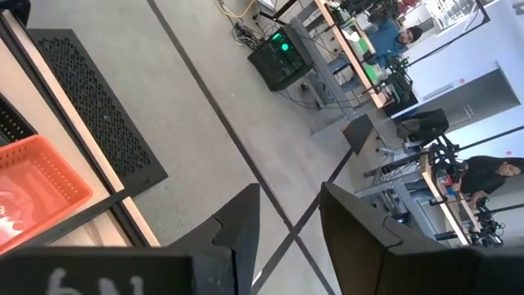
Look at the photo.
Input: How far is the fingertip position from the orange basket at column 44, row 191 (mm)?
Output: 438 millimetres.
Input: The black basket at column 17, row 129 sideways from the fingers: how far (mm)?
Output: Left 364 millimetres.
Input: i need the depth for the black basket at column 17, row 129
Use mm.
Output: 368 millimetres.
